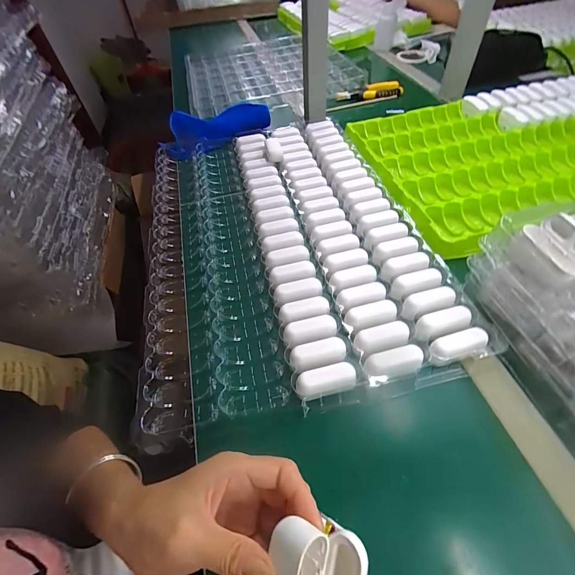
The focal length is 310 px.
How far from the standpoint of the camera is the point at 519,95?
625mm

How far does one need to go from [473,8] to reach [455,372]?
0.707 meters

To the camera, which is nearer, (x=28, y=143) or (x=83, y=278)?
(x=28, y=143)

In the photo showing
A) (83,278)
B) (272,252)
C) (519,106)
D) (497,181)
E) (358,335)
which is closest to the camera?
(358,335)

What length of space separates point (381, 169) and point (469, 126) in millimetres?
248

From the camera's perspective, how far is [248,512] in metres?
0.218

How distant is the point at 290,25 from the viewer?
4.691ft

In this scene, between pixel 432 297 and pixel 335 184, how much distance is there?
0.864ft

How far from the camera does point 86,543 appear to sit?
0.868 feet

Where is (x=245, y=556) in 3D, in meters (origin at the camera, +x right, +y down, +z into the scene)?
(-0.024, 0.151, 0.173)

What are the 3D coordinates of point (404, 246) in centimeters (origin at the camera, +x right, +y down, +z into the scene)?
(16.1, -5.6, 42.1)

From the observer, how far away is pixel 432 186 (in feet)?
1.723

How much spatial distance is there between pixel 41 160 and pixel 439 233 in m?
0.919

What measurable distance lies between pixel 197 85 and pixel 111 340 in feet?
2.818

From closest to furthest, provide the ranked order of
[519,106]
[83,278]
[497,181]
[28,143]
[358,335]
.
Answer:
1. [358,335]
2. [497,181]
3. [519,106]
4. [28,143]
5. [83,278]

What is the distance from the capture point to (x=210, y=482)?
20.4 cm

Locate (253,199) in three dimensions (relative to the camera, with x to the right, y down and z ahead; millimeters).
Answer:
(-56, -147, 514)

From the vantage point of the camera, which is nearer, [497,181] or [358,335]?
[358,335]

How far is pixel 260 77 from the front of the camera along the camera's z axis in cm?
88.7

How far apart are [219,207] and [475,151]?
48.6cm

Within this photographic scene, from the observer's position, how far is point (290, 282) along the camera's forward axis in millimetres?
400

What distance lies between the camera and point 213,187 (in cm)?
58.0

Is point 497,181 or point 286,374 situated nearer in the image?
point 286,374
